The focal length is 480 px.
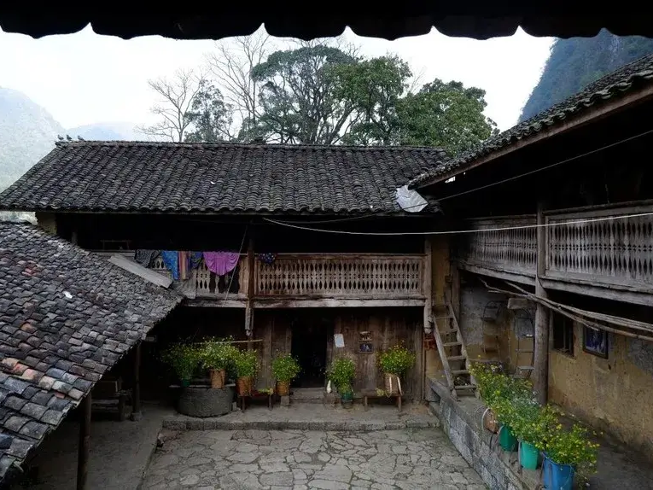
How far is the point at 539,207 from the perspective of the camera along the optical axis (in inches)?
326

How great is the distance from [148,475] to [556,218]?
8.74 m

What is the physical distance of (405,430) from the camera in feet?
38.8

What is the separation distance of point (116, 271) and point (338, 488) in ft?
22.2

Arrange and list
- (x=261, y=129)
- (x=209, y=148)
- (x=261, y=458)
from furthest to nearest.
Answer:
1. (x=261, y=129)
2. (x=209, y=148)
3. (x=261, y=458)

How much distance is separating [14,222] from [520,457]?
38.7 feet

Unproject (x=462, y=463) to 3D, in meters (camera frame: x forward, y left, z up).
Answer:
(10.16, -2.86, -4.59)

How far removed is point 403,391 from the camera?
13390 millimetres

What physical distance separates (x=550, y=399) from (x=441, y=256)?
14.1 feet

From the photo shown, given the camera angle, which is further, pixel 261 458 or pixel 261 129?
pixel 261 129

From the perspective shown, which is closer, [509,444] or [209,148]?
[509,444]

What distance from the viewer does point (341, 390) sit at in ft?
41.5

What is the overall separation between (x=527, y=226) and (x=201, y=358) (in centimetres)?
826

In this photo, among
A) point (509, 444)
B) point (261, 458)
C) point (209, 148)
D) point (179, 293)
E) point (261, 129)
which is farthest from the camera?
point (261, 129)

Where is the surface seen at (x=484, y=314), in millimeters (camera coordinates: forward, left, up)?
(13482, -4404, -1938)

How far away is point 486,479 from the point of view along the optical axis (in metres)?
9.21

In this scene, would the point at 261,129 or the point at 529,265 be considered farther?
the point at 261,129

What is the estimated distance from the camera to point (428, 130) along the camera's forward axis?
75.5ft

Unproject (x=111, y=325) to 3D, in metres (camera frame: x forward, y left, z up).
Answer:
(7.72, 3.47, -1.30)

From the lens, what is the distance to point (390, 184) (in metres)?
13.1

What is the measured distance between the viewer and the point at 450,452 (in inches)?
422

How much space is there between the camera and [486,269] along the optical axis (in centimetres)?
1045

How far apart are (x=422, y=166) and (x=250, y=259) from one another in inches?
233
